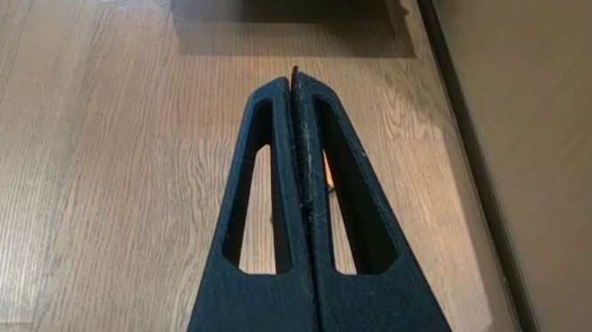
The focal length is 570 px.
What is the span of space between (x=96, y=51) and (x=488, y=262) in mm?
725

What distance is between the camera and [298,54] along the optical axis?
101.9cm

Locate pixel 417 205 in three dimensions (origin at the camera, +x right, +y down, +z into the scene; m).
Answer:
(0.177, 0.057, 0.870)

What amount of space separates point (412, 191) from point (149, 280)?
0.41 meters

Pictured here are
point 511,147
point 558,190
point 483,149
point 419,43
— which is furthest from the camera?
point 419,43

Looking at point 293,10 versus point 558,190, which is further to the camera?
point 293,10

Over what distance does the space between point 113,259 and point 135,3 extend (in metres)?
0.53

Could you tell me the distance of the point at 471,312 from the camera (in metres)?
0.79

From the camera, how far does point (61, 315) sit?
0.71m

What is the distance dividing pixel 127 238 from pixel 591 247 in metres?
0.57

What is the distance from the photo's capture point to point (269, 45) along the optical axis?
1.02 m

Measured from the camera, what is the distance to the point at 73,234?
2.535ft

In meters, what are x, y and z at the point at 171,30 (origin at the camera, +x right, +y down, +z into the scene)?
(-0.233, -0.253, 1.014)

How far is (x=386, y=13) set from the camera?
1.11m

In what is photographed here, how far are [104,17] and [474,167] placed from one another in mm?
705

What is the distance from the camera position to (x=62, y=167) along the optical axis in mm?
828

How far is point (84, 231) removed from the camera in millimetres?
778

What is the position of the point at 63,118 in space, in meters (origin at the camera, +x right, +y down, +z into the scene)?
(-0.379, -0.078, 0.878)

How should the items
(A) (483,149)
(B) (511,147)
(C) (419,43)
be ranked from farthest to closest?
(C) (419,43) > (A) (483,149) > (B) (511,147)

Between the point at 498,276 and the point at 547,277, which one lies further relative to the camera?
the point at 498,276

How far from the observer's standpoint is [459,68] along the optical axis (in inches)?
37.24

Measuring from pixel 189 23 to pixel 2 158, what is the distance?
1.360 feet

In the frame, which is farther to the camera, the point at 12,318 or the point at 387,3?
the point at 387,3
